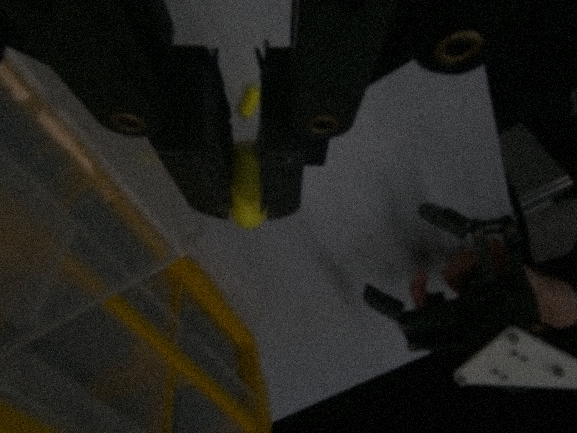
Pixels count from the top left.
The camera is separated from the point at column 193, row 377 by 0.29 metres.
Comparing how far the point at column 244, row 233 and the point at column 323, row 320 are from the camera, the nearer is the point at column 244, row 233.
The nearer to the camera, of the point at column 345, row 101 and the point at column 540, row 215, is the point at column 345, row 101.
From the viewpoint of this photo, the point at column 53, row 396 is 0.17 metres away.
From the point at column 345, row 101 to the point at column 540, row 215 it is 1.57 metres.
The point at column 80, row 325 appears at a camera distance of 0.21 metres.
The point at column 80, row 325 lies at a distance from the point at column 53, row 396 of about 0.05 metres.
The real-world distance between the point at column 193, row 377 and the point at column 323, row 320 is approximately 0.20 metres.
